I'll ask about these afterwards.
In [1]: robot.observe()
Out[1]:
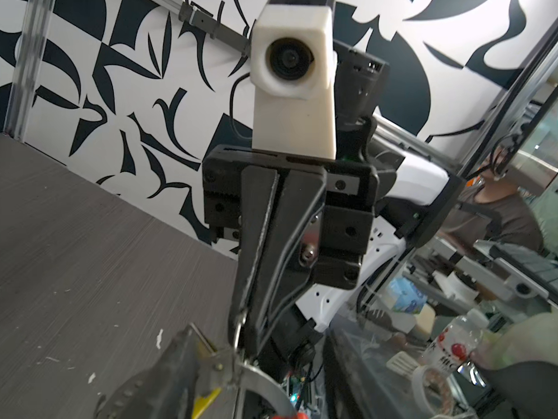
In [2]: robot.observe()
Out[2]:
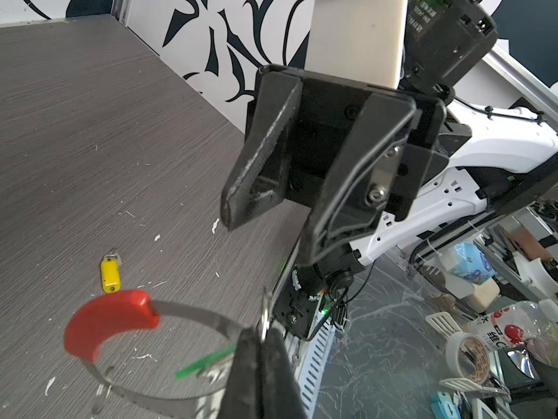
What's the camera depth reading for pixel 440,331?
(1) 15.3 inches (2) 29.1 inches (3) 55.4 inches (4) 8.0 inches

2

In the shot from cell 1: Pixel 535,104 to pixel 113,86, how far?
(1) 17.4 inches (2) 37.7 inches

2

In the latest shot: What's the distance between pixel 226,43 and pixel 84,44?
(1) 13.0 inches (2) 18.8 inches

1

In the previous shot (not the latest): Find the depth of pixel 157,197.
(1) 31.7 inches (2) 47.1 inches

1

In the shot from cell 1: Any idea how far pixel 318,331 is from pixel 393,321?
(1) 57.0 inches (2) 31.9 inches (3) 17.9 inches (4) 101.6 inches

3

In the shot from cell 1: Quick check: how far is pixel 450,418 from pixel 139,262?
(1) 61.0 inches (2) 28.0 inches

2

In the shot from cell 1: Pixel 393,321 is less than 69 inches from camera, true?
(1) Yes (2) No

1

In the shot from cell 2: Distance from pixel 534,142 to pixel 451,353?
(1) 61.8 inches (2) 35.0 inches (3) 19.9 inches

3

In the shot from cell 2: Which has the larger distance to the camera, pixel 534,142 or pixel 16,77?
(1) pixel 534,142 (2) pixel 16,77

2

